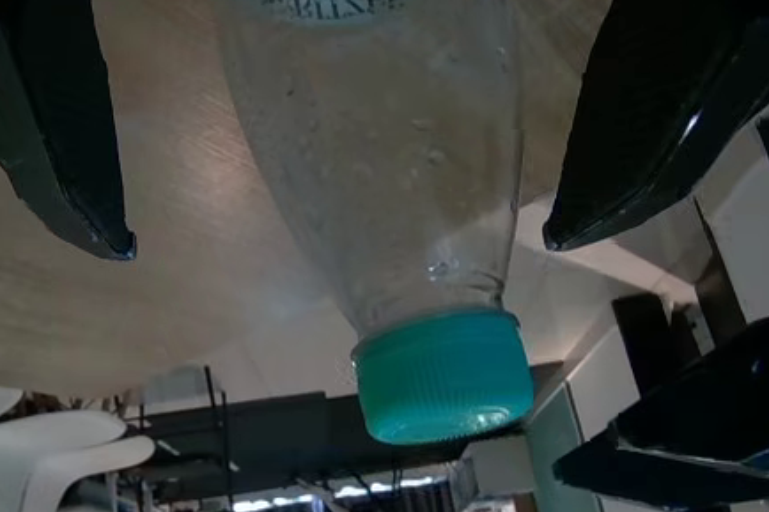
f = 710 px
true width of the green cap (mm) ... 16
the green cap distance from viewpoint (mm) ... 94
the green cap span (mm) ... 24
